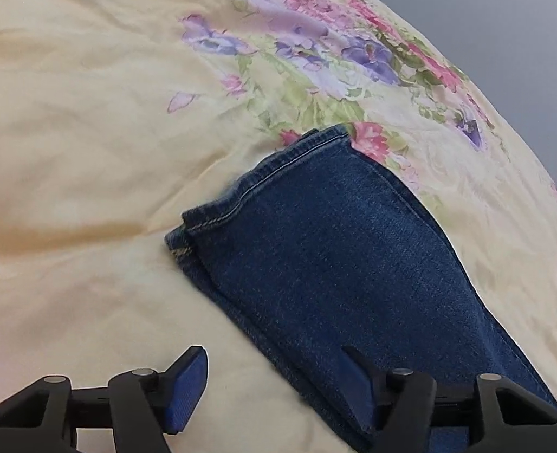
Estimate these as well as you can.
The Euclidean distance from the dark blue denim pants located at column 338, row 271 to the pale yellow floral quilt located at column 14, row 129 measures 19.6 cm.
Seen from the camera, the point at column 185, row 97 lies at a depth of 25.4 cm.
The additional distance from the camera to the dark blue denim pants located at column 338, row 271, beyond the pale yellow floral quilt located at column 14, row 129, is 7.2 cm.
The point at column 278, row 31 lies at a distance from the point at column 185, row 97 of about 19.2 cm.
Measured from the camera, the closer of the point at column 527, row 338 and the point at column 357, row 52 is the point at column 527, row 338.
